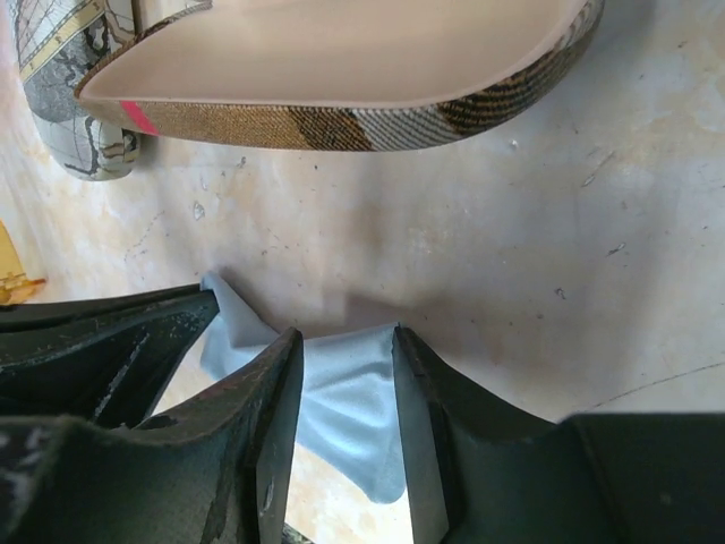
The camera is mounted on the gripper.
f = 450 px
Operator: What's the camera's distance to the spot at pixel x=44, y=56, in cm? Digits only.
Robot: 18.7
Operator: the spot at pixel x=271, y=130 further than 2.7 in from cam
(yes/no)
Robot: yes
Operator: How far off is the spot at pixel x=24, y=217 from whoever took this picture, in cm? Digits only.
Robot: 37.9
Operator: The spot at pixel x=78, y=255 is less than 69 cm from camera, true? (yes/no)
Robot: yes
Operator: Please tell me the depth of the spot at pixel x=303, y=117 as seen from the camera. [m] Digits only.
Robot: 0.083
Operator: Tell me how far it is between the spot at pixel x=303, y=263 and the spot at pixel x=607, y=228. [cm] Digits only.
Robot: 10.7
